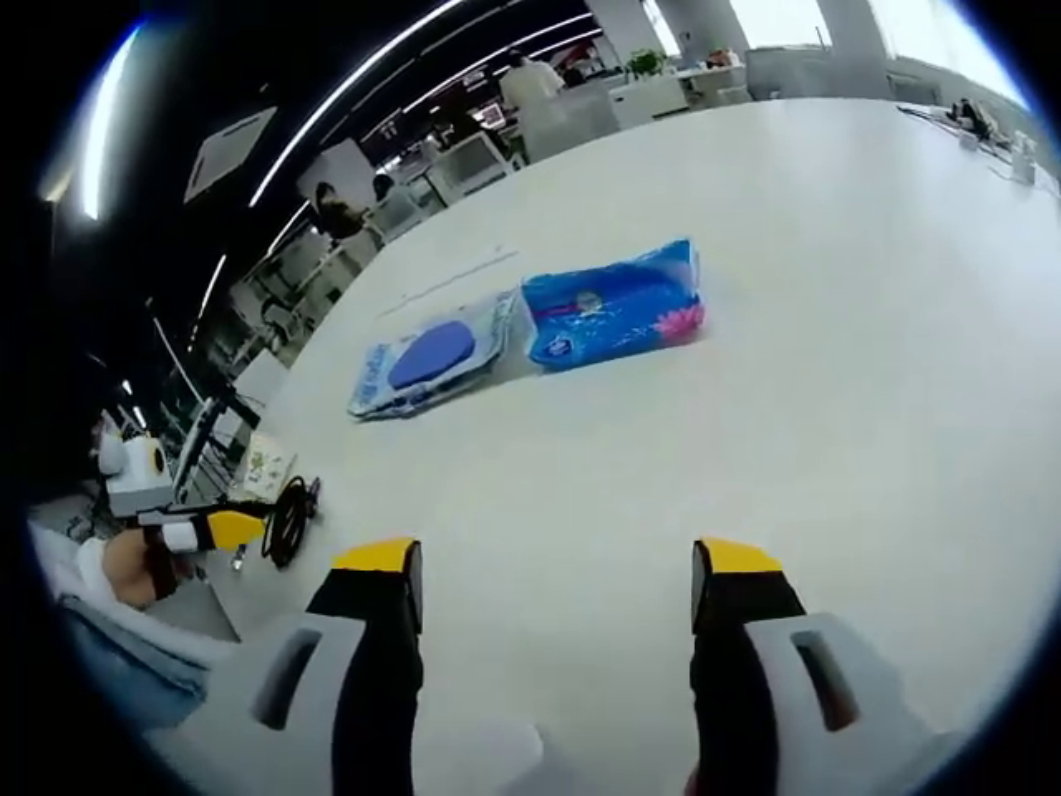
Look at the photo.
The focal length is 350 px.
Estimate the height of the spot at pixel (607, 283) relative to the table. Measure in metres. Approximately 0.023 m
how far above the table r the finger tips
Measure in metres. Approximately 0.041 m
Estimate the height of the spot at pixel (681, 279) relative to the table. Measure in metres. Approximately 0.018 m
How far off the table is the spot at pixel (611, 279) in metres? Approximately 0.025 m
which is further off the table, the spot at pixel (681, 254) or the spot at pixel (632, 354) The spot at pixel (681, 254)
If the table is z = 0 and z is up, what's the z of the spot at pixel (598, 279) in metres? Approximately 0.028 m
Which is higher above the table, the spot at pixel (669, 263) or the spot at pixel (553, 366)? The spot at pixel (669, 263)
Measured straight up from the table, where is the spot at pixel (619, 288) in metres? Approximately 0.019 m
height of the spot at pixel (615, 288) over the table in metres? Approximately 0.019 m
